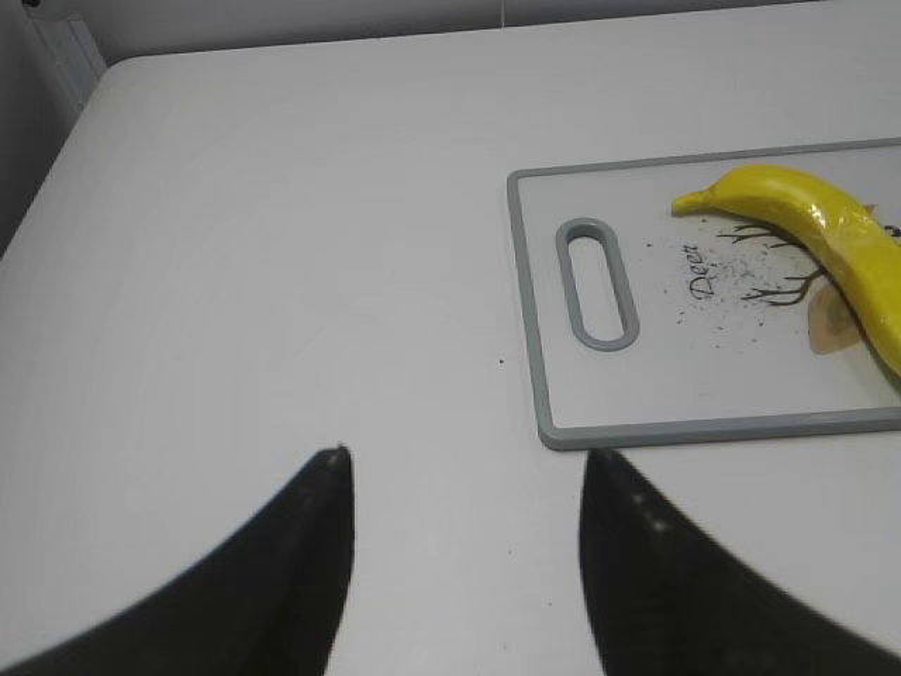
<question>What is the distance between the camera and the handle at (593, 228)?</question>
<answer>It's 46.9 cm away.</answer>
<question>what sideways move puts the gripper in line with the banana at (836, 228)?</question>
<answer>Best guess: 22.4 cm to the right.</answer>
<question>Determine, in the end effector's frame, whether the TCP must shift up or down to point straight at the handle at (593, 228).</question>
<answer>It's down.</answer>
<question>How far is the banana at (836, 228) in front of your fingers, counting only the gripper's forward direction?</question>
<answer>Still 30.8 cm.</answer>
